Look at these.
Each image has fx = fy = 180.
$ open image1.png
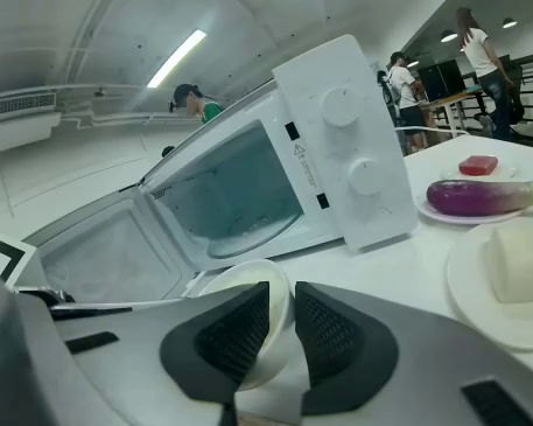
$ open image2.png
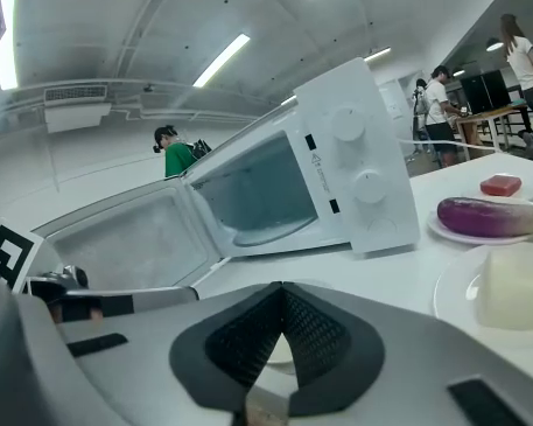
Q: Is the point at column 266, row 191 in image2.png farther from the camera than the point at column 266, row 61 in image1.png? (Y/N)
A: N
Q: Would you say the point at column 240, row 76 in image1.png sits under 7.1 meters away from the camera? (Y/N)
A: Y
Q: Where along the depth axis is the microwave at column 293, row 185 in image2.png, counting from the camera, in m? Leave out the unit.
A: 0.553
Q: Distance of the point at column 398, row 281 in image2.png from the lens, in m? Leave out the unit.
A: 0.165
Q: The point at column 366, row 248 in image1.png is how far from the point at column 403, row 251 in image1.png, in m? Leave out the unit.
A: 0.052
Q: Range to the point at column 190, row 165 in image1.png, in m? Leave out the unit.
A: 0.283
